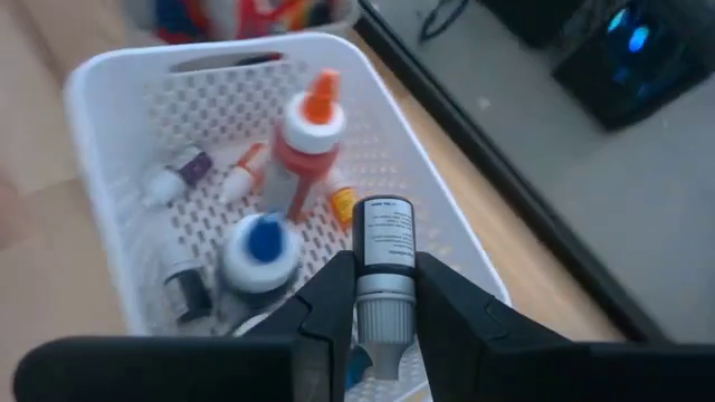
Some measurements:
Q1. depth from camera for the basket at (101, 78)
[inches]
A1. Somewhere near 6.3 in.

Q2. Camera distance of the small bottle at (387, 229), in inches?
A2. The small bottle at (387, 229) sits about 3.8 in away.

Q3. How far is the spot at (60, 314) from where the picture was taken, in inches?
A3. 7.2 in, roughly.

